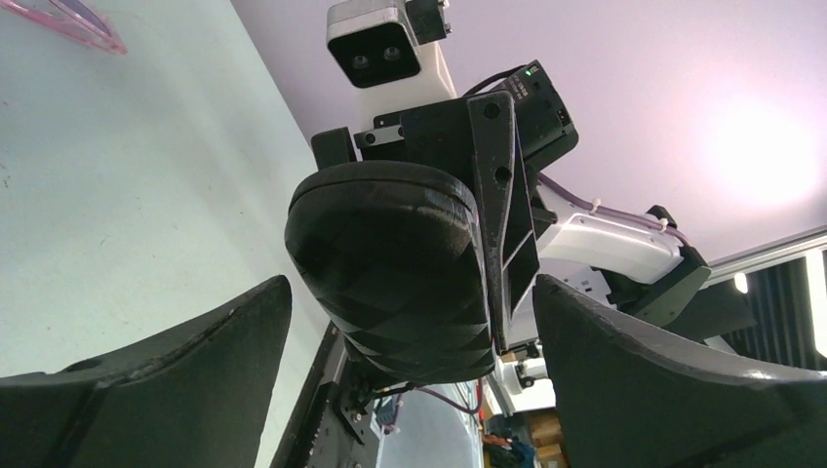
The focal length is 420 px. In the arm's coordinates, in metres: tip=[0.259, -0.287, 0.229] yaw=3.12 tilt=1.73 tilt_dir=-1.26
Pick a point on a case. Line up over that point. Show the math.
Case: at (390, 263)
Going straight down, the gripper lands at: (344, 311)
Gap right in the image: about -0.022 m, after correcting for the viewing angle (in raw pixels, the point is right of the landing spot)
Gap up in the image: about -0.019 m, after correcting for the viewing angle (in raw pixels, the point is above the landing spot)
Image right, in the arm's axes = (cos(yaw), sin(yaw)) = (cos(3.12), sin(3.12)) = (-1.000, 0.022)
Image up, in the arm's axes = (-sin(yaw), cos(yaw)) = (-0.022, -1.000)
Move = gap right * image right + gap up * image up = -0.022 * (-1.000, 0.022) + (-0.019) * (-0.022, -1.000) = (0.022, 0.019) m
Goal = tip + move = (0.259, -0.287) + (0.022, 0.019) = (0.281, -0.268) m
Distance to move = sqrt(0.022^2 + 0.019^2) = 0.029 m
Lined up already (within 0.02 m)? 0.029 >= 0.02, so no
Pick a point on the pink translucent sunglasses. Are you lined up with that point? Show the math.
Pink translucent sunglasses: at (83, 24)
Going straight down, the gripper lands at: (344, 311)
Gap right in the image: about -0.176 m
Gap up in the image: about 0.244 m
Image right, in the arm's axes = (cos(yaw), sin(yaw)) = (cos(3.12), sin(3.12)) = (-1.000, 0.022)
Image up, in the arm's axes = (-sin(yaw), cos(yaw)) = (-0.022, -1.000)
Move = gap right * image right + gap up * image up = -0.176 * (-1.000, 0.022) + 0.244 * (-0.022, -1.000) = (0.171, -0.248) m
Goal = tip + move = (0.259, -0.287) + (0.171, -0.248) = (0.430, -0.535) m
Distance to move = sqrt(0.171^2 + (-0.248)^2) = 0.301 m
Lined up (within 0.02 m)? 0.301 >= 0.02, so no
